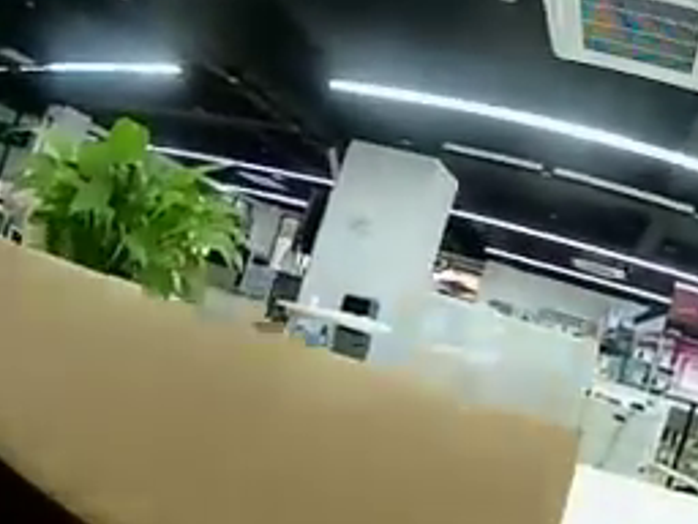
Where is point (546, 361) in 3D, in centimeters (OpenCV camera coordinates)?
(41.9, 21.1, 115.9)

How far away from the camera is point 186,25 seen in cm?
411.4

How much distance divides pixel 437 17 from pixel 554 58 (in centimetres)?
72.9

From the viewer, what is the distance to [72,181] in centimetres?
73.4

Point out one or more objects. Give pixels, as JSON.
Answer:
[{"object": "lid", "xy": [241, 487]}]

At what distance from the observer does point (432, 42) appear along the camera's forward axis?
341.8 centimetres

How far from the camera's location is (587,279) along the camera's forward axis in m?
4.43

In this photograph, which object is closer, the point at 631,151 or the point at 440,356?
the point at 440,356

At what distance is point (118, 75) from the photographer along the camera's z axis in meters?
5.19

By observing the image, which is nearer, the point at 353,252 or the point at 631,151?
the point at 631,151

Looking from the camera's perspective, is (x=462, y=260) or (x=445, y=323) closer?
(x=445, y=323)

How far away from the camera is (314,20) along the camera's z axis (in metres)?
3.59

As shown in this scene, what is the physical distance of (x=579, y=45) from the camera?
2629 millimetres

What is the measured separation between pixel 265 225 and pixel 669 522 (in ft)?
16.96

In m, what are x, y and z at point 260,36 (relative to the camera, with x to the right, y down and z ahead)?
(-0.725, -1.648, 4.005)

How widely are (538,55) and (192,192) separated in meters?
2.90

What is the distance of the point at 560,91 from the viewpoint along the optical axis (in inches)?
135.50

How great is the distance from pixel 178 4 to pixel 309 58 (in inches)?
43.49
